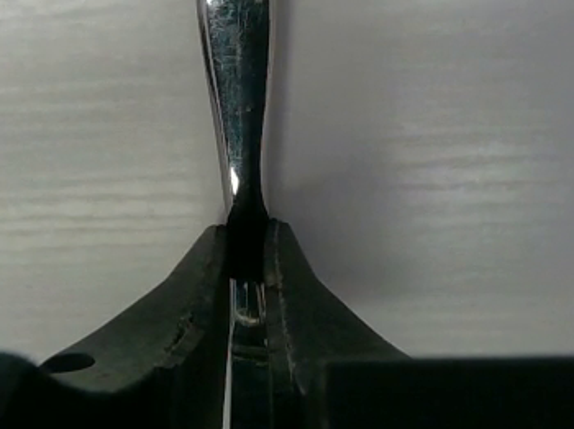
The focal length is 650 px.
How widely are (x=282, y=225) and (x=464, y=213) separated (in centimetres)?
4.1

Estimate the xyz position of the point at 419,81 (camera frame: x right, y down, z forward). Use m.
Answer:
(0.027, -0.028, 0.133)

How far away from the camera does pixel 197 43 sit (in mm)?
132

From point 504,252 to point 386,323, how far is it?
1.27 inches

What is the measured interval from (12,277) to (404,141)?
10.0cm

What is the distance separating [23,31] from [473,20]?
0.093m

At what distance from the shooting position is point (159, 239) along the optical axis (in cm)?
15.3

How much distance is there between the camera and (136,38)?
0.133 meters

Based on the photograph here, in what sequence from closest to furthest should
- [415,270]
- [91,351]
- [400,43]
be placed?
[91,351], [400,43], [415,270]

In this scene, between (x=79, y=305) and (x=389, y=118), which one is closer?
(x=389, y=118)

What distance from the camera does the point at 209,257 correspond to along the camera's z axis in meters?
0.121

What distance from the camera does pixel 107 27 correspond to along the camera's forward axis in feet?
0.433

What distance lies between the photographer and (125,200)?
14.9 cm

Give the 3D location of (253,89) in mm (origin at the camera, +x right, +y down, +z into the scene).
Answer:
(-7, -26, 130)

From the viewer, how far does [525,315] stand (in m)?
0.155

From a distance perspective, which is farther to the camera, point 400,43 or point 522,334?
point 522,334

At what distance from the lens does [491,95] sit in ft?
0.438

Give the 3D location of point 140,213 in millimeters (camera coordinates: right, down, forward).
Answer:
(-34, 0, 150)

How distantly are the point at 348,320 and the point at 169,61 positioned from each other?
71 millimetres

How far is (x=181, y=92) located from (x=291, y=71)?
2.4 centimetres

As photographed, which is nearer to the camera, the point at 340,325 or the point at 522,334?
the point at 340,325

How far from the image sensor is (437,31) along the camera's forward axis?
129 millimetres

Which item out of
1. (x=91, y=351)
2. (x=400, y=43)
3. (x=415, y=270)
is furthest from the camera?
(x=415, y=270)
